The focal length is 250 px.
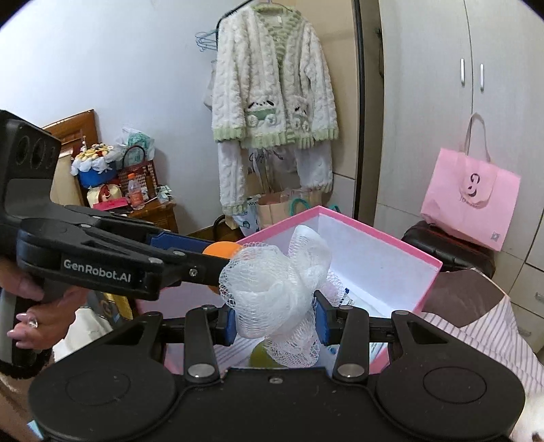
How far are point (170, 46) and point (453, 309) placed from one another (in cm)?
164.9

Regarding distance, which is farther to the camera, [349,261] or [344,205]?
[344,205]

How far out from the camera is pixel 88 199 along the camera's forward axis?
1.009 meters

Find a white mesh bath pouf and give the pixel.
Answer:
(275, 282)

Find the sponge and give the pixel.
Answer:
[220, 249]

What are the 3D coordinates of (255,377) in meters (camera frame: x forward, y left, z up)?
(0.055, 0.005, -0.033)

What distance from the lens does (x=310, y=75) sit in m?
0.923

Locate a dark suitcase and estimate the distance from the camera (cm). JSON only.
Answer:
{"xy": [452, 248], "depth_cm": 67.6}

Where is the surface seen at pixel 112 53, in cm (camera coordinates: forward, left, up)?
(85.4, 86.6, 100.0)

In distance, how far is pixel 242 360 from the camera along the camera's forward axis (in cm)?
27.7

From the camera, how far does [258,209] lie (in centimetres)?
123.8

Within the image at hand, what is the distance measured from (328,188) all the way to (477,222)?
812 mm

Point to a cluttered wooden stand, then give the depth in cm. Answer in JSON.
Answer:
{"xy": [149, 207], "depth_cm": 108.2}

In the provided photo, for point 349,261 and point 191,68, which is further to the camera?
point 191,68

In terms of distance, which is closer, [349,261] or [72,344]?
[349,261]

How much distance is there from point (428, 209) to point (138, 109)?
1.460 meters

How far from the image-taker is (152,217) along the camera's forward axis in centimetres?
108.5

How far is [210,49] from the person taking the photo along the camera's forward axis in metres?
1.023

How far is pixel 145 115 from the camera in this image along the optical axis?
1154 mm

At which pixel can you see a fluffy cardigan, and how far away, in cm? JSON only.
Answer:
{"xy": [275, 88], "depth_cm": 87.6}

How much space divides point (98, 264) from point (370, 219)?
1318 mm

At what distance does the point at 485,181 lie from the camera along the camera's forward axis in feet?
1.904
